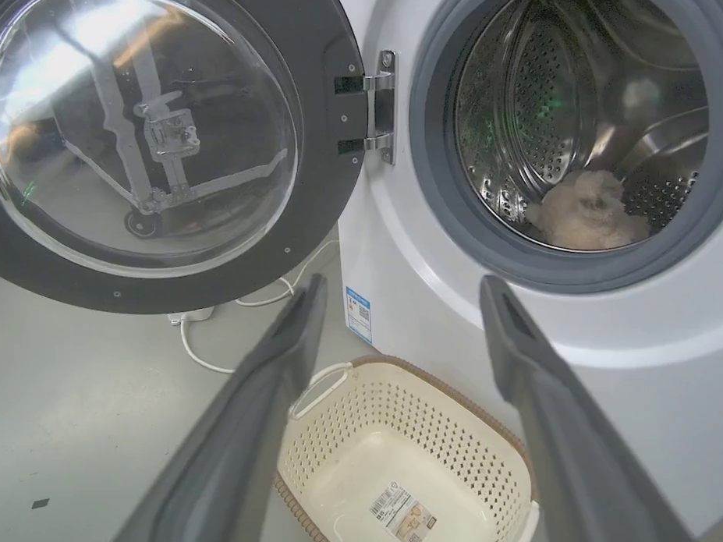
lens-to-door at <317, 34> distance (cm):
39.8
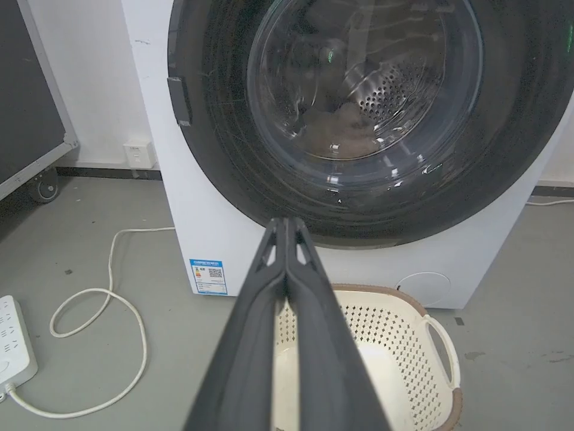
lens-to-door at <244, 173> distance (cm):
43.9
